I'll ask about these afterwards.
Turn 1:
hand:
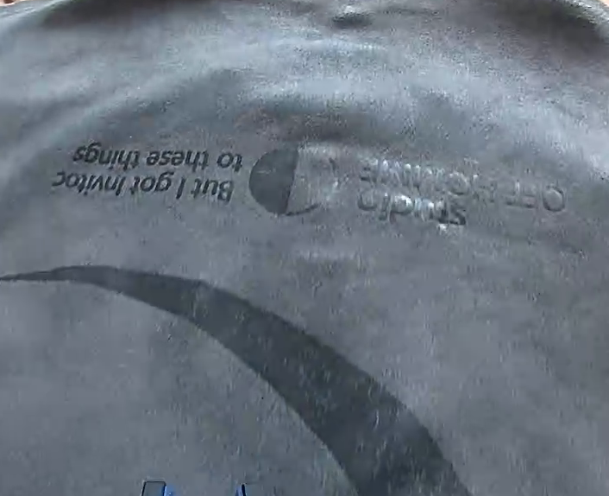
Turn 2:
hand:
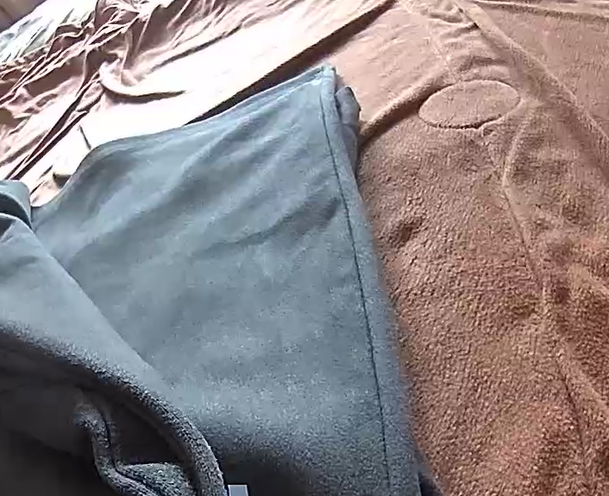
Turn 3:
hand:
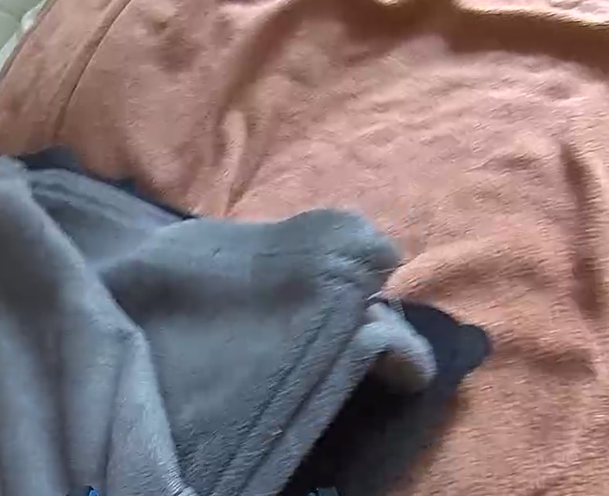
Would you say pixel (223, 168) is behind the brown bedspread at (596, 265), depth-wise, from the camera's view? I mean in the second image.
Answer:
Yes.
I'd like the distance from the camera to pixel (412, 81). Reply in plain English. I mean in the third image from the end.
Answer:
The depth of pixel (412, 81) is 18.6 cm.
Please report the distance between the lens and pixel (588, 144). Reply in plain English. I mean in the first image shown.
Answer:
Looking through the camera, pixel (588, 144) is about 16.9 cm away.
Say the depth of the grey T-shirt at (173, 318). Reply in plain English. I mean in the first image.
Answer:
The picture puts the grey T-shirt at (173, 318) at a depth of 14.0 cm.
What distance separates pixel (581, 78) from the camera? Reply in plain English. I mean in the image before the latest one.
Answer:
The camera depth at pixel (581, 78) is 28.0 cm.
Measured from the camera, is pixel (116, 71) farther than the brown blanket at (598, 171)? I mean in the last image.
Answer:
Yes.
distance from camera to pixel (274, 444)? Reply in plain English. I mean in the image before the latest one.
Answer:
Pixel (274, 444) has a depth from the camera of 15.2 cm.
